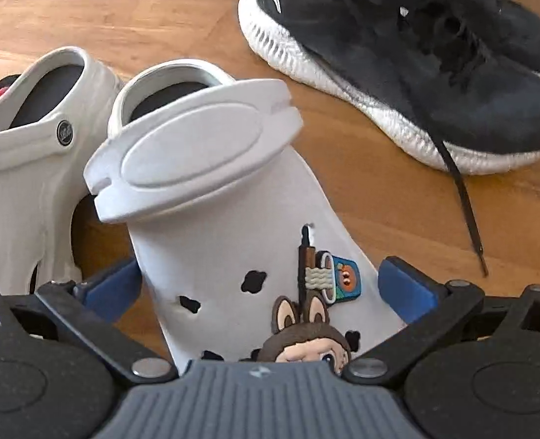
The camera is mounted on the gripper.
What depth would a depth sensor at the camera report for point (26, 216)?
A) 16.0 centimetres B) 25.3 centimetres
A)
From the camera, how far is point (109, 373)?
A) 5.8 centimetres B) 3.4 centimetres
A)
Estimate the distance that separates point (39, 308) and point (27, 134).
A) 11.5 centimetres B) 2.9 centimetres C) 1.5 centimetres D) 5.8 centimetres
A)
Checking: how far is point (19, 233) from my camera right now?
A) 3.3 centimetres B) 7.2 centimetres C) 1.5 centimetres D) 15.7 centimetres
D)
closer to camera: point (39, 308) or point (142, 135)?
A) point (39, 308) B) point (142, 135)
A)
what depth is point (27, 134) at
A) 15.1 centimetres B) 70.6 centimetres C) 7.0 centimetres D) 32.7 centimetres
A)
